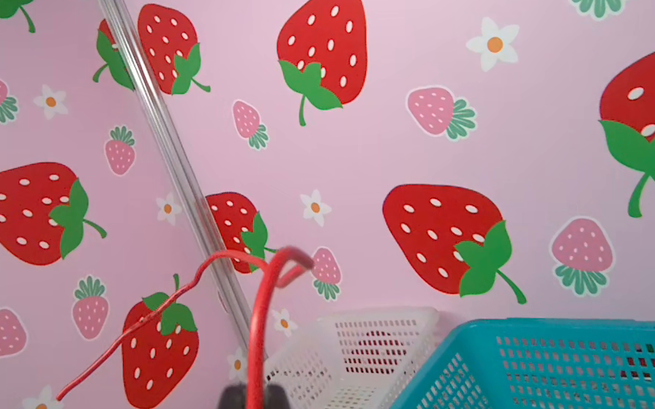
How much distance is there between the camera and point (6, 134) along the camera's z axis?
76.3 centimetres

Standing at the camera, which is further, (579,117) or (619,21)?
(579,117)

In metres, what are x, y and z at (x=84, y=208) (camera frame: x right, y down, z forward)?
(-0.446, 0.007, 0.851)

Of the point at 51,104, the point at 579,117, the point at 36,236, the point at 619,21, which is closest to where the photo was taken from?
the point at 619,21

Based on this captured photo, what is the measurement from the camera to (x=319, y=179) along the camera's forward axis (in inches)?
33.85

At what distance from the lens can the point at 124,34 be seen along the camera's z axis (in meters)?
0.96

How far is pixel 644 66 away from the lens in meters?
0.58

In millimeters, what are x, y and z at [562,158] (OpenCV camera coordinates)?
(281, -59, 654)

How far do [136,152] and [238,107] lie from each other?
239 mm

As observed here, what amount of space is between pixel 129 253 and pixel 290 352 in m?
0.34

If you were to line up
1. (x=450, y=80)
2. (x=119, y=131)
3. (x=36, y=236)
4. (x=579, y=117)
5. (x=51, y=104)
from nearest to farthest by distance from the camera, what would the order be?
(x=579, y=117)
(x=450, y=80)
(x=36, y=236)
(x=51, y=104)
(x=119, y=131)

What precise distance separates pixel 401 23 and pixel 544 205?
29.3 cm

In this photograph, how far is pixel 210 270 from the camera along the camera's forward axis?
1.05 metres

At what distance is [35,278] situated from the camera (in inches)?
30.15

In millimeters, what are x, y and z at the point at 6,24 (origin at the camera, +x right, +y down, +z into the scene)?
(-584, -304, 787)

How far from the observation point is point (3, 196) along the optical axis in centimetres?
74.5

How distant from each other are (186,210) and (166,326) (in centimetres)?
22.0

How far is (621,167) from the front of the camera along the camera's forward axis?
62.6 cm

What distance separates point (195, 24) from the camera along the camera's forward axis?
0.88 m

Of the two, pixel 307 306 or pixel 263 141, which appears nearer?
pixel 263 141

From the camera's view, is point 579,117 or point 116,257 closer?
point 579,117

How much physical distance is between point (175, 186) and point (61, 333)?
1.126 ft

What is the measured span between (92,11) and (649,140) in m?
0.95
